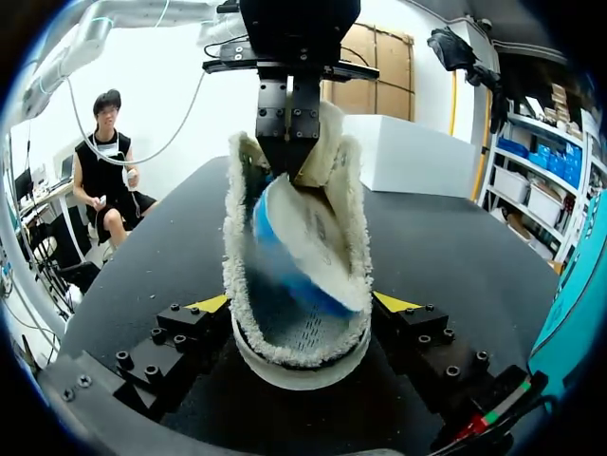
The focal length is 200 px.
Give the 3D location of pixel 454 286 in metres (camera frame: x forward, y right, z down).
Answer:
(0.140, 0.140, 0.057)

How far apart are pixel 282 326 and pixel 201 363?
4.0cm

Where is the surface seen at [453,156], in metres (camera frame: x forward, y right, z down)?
(0.331, 0.332, -0.152)

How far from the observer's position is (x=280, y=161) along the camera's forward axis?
0.137 meters

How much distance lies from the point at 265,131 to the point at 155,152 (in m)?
1.763

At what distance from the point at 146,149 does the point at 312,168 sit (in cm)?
183.6

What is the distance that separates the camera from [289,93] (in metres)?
0.124

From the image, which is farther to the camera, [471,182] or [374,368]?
[471,182]

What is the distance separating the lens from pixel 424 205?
1.027 ft

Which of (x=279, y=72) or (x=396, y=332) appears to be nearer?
(x=396, y=332)

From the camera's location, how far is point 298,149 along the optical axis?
0.135 m

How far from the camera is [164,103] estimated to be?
1091 mm

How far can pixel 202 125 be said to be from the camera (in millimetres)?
1267

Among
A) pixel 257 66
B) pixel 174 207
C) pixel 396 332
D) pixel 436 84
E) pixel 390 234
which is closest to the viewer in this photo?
pixel 396 332

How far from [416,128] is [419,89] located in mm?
1486

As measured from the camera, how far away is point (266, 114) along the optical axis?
0.122 metres

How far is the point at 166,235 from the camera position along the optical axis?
19.4 centimetres

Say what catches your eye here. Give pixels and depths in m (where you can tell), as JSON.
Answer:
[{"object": "shoe", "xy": [298, 366], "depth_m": 0.063}, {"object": "insole", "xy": [304, 238]}]
